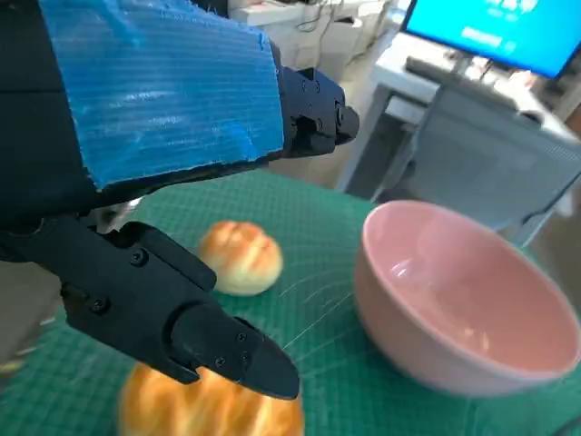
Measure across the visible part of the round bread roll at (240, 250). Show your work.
True size ≈ 6.9 cm
Endpoints: (240, 222), (240, 295)
Apparent size = 295 - 222 = 73 px
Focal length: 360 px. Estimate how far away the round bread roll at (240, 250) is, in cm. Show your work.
Distance = focal length × true size / apparent size = 360 × 6.9 / 73 = 34.0 cm
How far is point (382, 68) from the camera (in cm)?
107.6
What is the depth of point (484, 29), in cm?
101.3
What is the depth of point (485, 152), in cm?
96.2
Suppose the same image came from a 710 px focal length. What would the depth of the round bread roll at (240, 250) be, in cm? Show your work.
Distance = focal length × true size / apparent size = 710 × 6.9 / 73 = 67.1 cm
